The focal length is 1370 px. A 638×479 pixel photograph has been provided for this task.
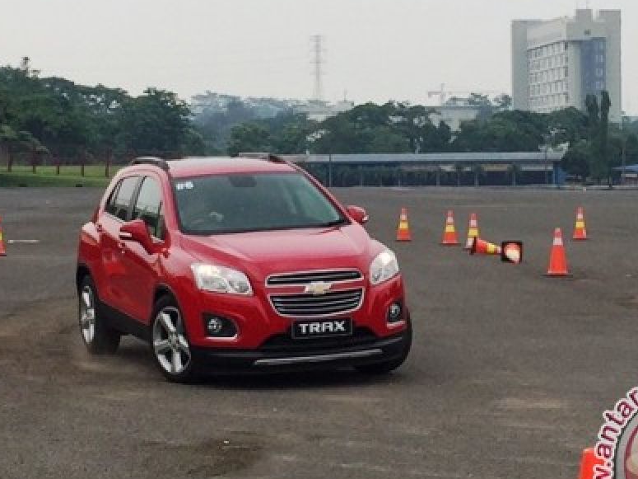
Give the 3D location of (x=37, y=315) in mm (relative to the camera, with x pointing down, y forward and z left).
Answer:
(819, 14736, 3044)

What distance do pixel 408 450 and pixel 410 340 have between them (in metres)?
2.65

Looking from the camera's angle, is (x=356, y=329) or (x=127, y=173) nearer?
(x=356, y=329)

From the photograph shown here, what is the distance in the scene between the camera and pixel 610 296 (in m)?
16.8

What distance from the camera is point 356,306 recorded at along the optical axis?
388 inches

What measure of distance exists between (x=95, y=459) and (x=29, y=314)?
24.8ft

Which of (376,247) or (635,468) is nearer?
(635,468)

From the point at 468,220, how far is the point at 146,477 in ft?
109

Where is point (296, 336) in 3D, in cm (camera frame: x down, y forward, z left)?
(69, 968, 16)

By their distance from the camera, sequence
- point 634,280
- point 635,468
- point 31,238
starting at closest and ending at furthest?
point 635,468, point 634,280, point 31,238

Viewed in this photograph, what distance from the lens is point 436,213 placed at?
4399 centimetres

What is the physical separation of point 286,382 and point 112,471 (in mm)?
3135

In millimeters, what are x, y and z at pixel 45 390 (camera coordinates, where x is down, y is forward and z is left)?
(1089, 9853, 1975)

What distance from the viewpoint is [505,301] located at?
639 inches

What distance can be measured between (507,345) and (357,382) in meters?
2.51

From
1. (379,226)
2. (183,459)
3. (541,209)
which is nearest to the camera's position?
(183,459)

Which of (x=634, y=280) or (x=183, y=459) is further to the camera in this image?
(x=634, y=280)

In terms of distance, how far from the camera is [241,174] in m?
11.3

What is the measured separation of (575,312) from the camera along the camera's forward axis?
15.1 metres

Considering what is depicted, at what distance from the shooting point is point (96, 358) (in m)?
11.6

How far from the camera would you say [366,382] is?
400 inches

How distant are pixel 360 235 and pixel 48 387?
2.61 meters

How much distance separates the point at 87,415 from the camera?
29.0 ft
